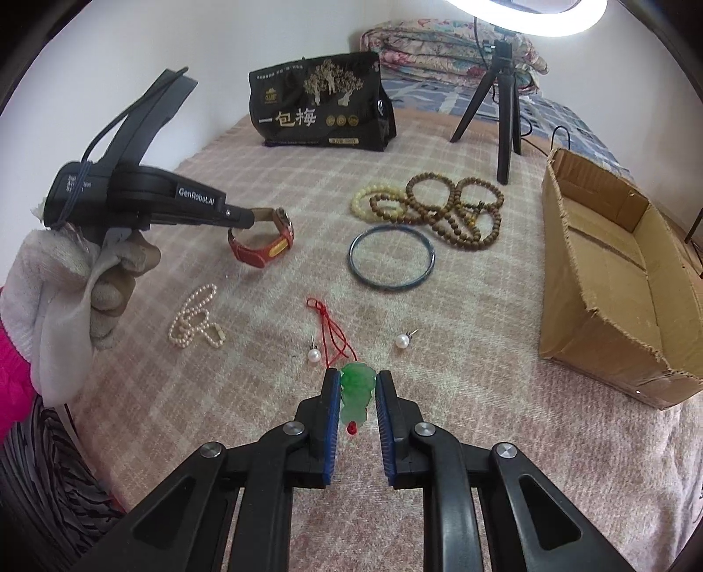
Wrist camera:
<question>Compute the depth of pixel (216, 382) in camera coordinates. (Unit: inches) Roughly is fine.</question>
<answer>7 inches</answer>
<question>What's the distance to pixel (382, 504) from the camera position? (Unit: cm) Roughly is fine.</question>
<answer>12 centimeters</answer>
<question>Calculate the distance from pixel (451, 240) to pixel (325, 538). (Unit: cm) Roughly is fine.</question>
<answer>24 centimeters</answer>
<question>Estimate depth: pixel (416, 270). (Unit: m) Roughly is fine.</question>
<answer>0.20 meters</answer>
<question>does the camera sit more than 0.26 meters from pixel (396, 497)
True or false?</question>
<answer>false</answer>
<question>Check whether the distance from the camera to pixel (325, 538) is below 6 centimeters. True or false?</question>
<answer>false</answer>
